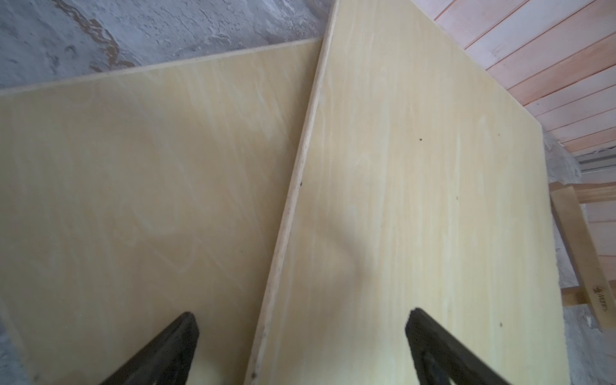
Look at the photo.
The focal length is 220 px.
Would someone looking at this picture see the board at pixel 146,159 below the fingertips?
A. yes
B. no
B. no
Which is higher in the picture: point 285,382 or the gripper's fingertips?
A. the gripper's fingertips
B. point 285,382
A. the gripper's fingertips
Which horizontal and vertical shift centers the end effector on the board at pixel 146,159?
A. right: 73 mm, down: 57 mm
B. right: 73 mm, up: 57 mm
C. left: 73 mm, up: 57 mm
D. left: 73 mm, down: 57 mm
C. left: 73 mm, up: 57 mm
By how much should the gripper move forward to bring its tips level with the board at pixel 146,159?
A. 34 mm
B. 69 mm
A. 34 mm
